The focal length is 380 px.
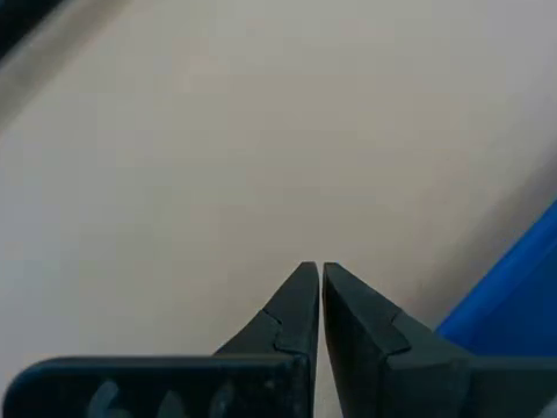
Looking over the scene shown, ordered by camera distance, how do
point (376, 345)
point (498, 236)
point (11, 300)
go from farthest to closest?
point (498, 236) > point (11, 300) > point (376, 345)

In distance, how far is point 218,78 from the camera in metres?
0.169

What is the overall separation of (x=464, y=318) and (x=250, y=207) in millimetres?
103

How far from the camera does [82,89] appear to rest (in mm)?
162

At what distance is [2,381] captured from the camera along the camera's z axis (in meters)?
0.146

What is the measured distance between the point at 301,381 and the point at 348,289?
0.051 m

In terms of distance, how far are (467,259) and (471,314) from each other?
2.5cm

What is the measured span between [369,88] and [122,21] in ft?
0.377

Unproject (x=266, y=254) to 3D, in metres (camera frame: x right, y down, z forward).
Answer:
(-0.005, 0.020, 0.160)

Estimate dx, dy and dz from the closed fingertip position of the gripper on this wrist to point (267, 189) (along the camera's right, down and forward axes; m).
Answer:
(-0.017, -0.029, 0.055)

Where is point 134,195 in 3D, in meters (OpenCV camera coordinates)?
(-0.061, -0.006, 0.159)

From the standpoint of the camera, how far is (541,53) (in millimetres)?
185

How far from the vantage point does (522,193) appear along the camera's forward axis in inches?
6.88

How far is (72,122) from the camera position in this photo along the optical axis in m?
0.160

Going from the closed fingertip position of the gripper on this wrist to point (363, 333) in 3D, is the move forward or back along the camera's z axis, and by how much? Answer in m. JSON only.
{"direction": "back", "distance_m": 0.044}

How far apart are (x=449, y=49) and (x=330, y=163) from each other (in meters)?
0.084

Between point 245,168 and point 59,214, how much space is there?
0.079 meters

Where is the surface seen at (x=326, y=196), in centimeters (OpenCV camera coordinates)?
(2.1, -0.5, 16.6)

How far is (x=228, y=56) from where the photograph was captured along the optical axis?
170 millimetres

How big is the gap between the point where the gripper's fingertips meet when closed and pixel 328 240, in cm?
5.6

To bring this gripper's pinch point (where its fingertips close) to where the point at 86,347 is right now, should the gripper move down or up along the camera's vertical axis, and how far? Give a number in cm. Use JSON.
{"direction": "down", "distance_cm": 3.2}

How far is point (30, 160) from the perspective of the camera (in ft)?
0.515

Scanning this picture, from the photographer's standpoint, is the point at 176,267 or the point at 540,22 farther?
the point at 540,22

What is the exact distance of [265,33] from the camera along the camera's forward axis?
0.173 metres

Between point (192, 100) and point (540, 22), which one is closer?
point (192, 100)

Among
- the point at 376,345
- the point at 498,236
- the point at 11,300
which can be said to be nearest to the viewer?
the point at 376,345
